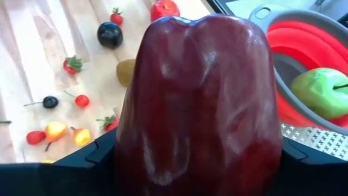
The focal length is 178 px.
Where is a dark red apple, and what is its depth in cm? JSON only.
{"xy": [198, 98], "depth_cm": 6.0}
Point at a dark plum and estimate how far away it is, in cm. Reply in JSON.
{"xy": [109, 33], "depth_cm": 39.7}
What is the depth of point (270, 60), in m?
0.07
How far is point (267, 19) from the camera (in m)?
0.25
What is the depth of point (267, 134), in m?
0.06
